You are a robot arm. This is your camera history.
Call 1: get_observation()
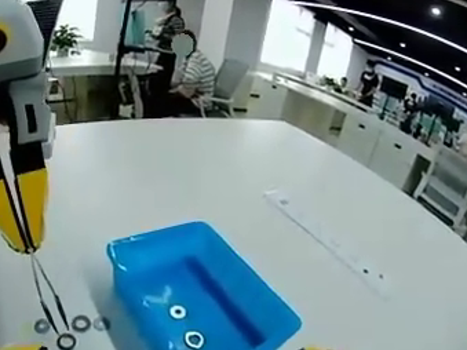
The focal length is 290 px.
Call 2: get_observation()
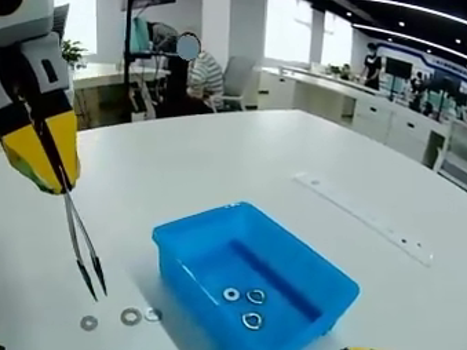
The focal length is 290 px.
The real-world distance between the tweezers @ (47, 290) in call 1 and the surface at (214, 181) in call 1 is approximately 0.4 metres.
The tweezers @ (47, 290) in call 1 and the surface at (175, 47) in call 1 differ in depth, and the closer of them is the tweezers @ (47, 290) in call 1.
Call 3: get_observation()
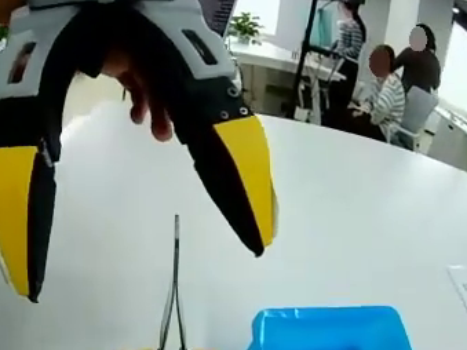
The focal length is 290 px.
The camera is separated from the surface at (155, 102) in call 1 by 2.3 metres.
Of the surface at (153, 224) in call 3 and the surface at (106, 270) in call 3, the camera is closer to the surface at (106, 270) in call 3.
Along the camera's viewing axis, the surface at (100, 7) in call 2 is 3.5 metres out.
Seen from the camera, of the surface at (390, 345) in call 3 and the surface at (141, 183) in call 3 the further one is the surface at (141, 183) in call 3.
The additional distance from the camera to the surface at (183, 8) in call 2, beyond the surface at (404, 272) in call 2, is 3.9 metres.
